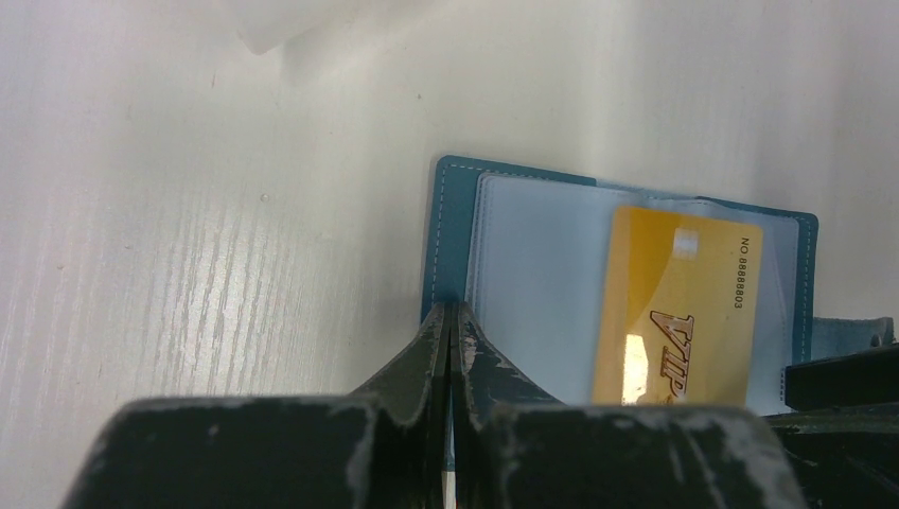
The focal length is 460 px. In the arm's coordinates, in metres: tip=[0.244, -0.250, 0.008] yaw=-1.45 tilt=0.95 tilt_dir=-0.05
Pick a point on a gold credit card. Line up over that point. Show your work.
Gold credit card: at (685, 259)
Spot straight below the gripper: (448, 312)
Offset right in the picture ≈ 0.082 m
Offset up in the picture ≈ 0.017 m
Picture right, in the arm's axes = (cos(yaw), sin(yaw)) = (cos(-1.45), sin(-1.45)) = (0.121, -0.993)
Picture up, in the arm's axes = (-sin(yaw), cos(yaw)) = (0.993, 0.121)
Move = offset right · picture right + offset up · picture up = 0.082 · (0.121, -0.993) + 0.017 · (0.993, 0.121) = (0.027, -0.079) m
Target = tip + move = (0.244, -0.250) + (0.027, -0.079) = (0.271, -0.329) m
Distance to move = √(0.027² + (-0.079)²) = 0.083 m
Lined up before the move (within 0.02 m)? 0.083 ≥ 0.02, so no
